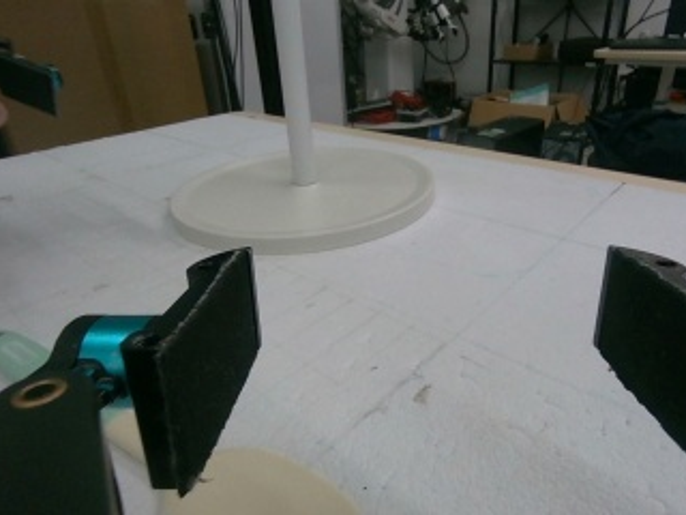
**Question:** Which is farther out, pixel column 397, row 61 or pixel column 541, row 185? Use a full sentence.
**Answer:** Of the two, pixel column 397, row 61 and pixel column 541, row 185, the farther is pixel column 397, row 61.

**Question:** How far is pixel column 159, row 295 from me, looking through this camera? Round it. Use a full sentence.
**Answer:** Seen from the camera, pixel column 159, row 295 lies at a depth of 27 centimeters.

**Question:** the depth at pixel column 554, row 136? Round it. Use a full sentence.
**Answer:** The camera is separated from pixel column 554, row 136 by 169 centimeters.

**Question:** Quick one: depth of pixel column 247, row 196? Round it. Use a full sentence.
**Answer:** From the lens, pixel column 247, row 196 is about 36 centimeters away.

